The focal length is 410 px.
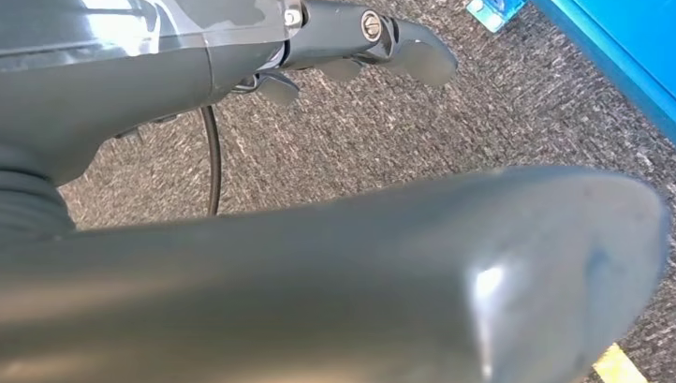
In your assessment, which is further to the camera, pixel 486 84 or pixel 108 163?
pixel 108 163

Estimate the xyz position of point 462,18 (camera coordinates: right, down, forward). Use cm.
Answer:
(20.7, -29.0, 67.6)

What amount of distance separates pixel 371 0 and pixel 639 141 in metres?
0.483

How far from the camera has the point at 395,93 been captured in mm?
714

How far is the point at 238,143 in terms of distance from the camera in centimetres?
81.5

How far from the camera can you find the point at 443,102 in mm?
691

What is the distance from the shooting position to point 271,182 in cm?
79.6

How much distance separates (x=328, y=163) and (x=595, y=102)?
44.1 centimetres

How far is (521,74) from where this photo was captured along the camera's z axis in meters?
0.651

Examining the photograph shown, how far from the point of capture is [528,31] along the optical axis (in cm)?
64.6

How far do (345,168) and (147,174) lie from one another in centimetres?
46.3

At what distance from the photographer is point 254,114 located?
0.801m

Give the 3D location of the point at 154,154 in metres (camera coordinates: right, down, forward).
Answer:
(-0.411, -0.081, 0.881)

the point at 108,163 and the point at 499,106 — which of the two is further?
the point at 108,163

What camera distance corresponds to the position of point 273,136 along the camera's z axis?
790 millimetres

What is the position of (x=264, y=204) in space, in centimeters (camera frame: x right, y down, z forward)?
(-14.8, 2.6, 80.4)

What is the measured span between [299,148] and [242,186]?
0.482ft

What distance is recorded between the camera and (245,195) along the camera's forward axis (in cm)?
81.5

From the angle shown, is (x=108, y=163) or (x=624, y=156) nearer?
(x=624, y=156)

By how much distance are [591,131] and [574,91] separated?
0.219ft

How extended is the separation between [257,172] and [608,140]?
1.962 ft
